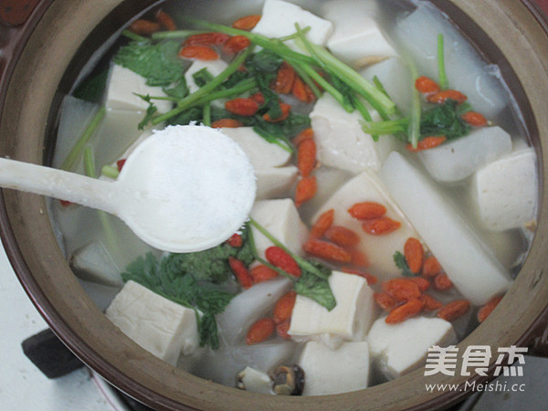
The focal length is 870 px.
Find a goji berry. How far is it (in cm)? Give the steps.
Location: (327, 251)
Edge pixels: (303, 244), (351, 258)
Size in the image = √((351 - 303)² + (258 - 244)²) = 50 px
Actual size ≈ 2.2 cm
Depth = focal length · actual size / size in the image = 870 · 2.2 / 50 = 38.3 cm
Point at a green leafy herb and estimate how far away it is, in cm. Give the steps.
Location: (181, 292)
Edge pixels: (135, 259), (216, 321)
Size in the image = √((216 - 135)² + (321 - 259)²) = 102 px
Actual size ≈ 4.3 cm
Depth = focal length · actual size / size in the image = 870 · 4.3 / 102 = 36.7 cm
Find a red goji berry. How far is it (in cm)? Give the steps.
Location: (198, 52)
Edge pixels: (179, 51), (218, 55)
Size in the image = √((218 - 179)² + (55 - 51)²) = 39 px
Actual size ≈ 1.8 cm
Depth = focal length · actual size / size in the image = 870 · 1.8 / 39 = 40.2 cm
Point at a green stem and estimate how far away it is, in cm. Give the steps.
Location: (100, 213)
Edge pixels: (85, 148), (118, 254)
Size in the image = √((118 - 85)² + (254 - 148)²) = 111 px
Actual size ≈ 4.8 cm
Depth = focal length · actual size / size in the image = 870 · 4.8 / 111 = 37.6 cm
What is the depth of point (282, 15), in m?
0.413
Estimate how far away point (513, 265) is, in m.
0.382
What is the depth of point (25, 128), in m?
0.341
